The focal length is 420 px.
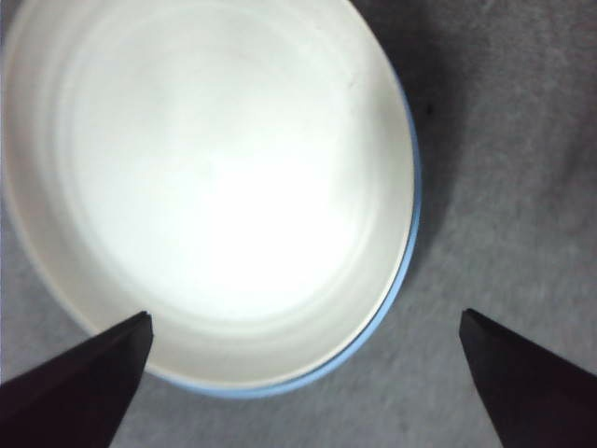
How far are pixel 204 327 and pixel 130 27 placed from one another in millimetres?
159

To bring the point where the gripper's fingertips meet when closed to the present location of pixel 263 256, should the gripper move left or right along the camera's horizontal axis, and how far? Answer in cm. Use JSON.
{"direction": "left", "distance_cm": 2.3}

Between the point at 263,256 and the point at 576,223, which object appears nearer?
the point at 576,223

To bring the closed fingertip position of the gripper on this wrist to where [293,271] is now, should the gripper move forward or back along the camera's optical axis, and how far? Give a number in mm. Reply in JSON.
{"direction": "forward", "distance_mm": 89}

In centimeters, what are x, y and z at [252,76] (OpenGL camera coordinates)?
(-2.5, 6.9, -19.9)

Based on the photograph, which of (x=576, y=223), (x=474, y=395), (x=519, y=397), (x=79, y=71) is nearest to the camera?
(x=519, y=397)

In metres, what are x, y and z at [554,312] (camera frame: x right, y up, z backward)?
(0.103, -0.037, -0.176)

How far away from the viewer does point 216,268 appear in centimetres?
22.7

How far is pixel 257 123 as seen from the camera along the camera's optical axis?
20.3cm

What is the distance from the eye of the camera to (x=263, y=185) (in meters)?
0.209

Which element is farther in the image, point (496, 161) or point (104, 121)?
point (104, 121)

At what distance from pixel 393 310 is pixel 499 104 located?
0.102 m

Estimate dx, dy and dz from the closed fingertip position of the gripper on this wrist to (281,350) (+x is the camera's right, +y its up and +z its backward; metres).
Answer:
(-0.014, -0.035, -0.090)

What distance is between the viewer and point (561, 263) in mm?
172

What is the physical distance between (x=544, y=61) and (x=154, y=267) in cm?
21.3

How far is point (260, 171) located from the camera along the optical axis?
0.208m

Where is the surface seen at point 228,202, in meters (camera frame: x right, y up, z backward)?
(-0.040, 0.011, -0.217)

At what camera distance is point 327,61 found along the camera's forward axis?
0.183 m

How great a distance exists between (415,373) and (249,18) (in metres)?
0.183

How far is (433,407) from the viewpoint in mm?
203

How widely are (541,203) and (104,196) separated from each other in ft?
0.720

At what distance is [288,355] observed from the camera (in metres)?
0.209

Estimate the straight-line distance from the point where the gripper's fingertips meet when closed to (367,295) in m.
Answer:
0.069

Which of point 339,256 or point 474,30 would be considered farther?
point 339,256

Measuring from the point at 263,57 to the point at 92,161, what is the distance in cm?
11.4

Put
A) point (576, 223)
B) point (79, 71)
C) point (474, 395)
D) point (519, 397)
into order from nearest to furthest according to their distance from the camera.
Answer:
1. point (519, 397)
2. point (576, 223)
3. point (474, 395)
4. point (79, 71)

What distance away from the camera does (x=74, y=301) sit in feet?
0.768
